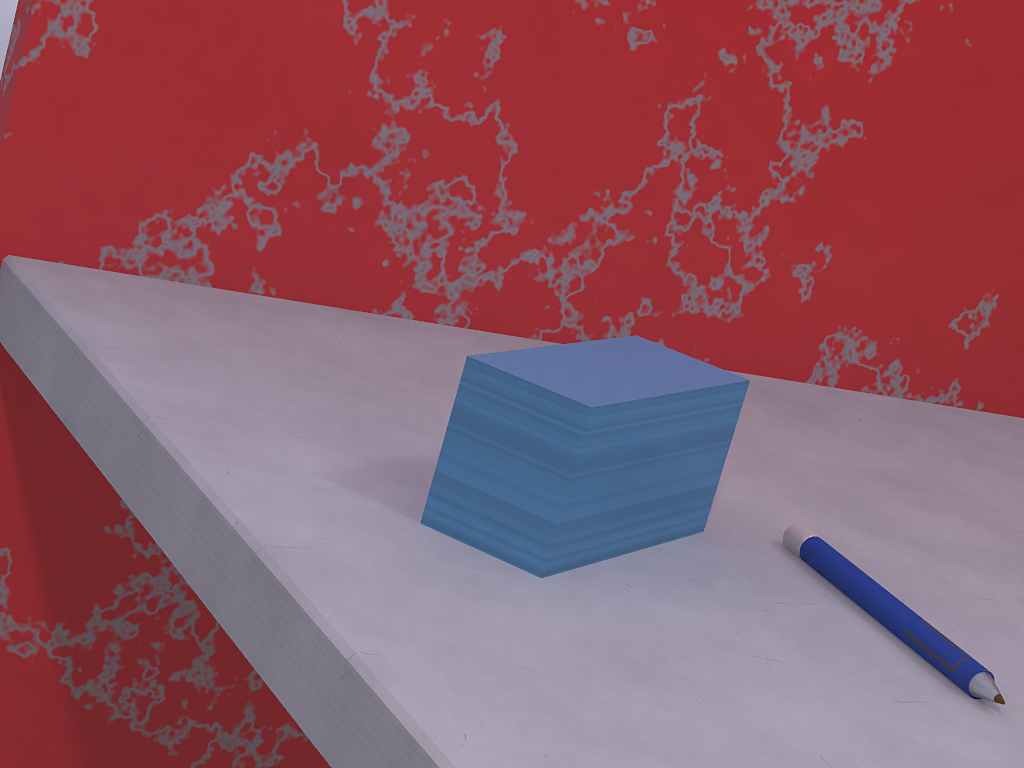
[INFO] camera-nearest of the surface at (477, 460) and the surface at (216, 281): surface at (477, 460)
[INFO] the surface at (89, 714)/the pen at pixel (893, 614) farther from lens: surface at (89, 714)
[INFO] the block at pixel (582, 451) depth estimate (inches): 28.1
